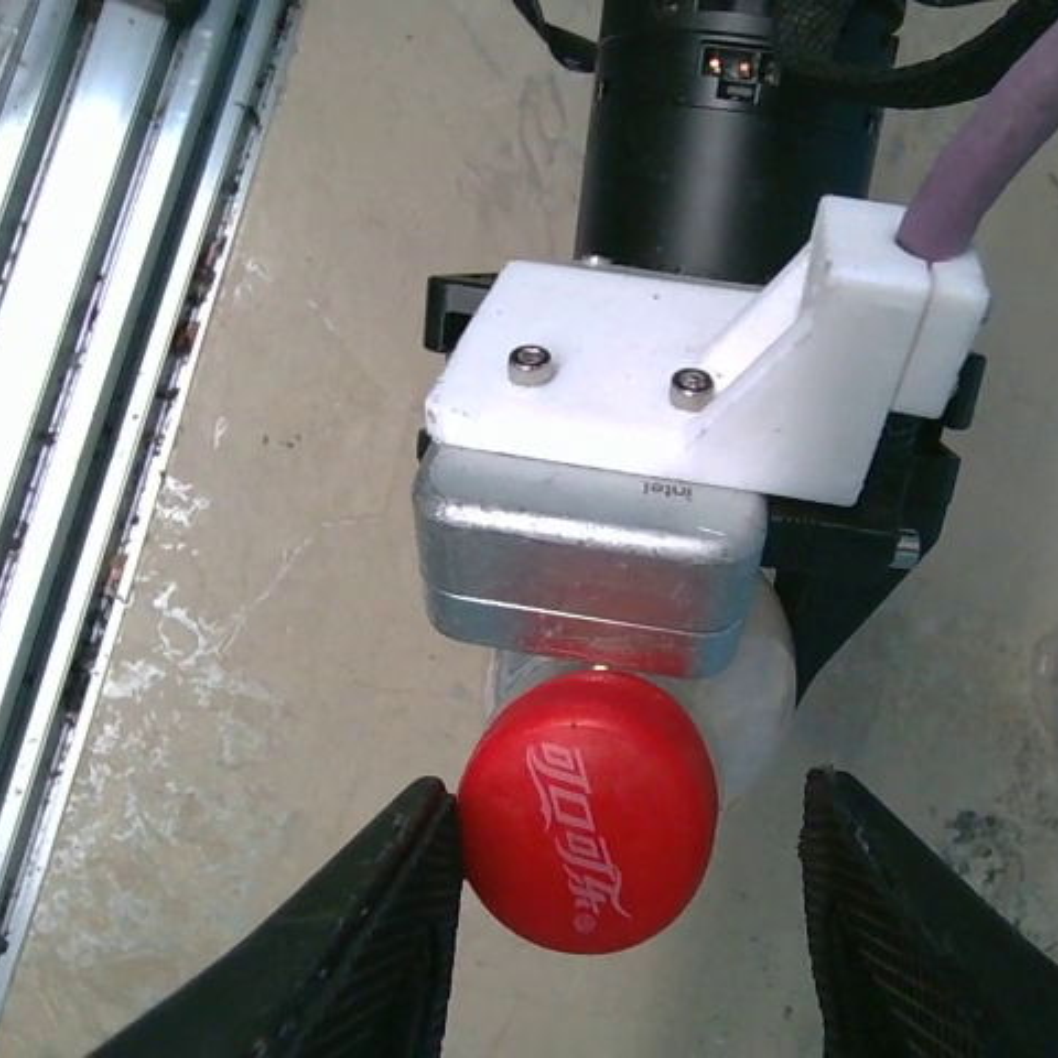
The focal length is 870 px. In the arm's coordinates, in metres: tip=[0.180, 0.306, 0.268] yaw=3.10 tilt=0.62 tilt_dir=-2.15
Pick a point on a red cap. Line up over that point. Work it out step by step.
Red cap: at (589, 794)
Spot straight below the gripper: (635, 818)
Error right in the picture ~ -0.005 m
Error up in the picture ~ 0.004 m
Picture right, in the arm's axes = (cos(yaw), sin(yaw)) = (cos(3.10), sin(3.10)) = (-0.999, 0.042)
Picture up, in the arm's axes = (-sin(yaw), cos(yaw)) = (-0.042, -0.999)
Move = error right * picture right + error up * picture up = -0.005 * (-0.999, 0.042) + 0.004 * (-0.042, -0.999) = (0.005, -0.004) m
Target = tip + move = (0.180, 0.306) + (0.005, -0.004) = (0.185, 0.302) m
Length of the move = sqrt(0.005**2 + (-0.004)**2) = 0.006 m
Lined up already (within 0.02 m)? 0.006 < 0.02, so yes
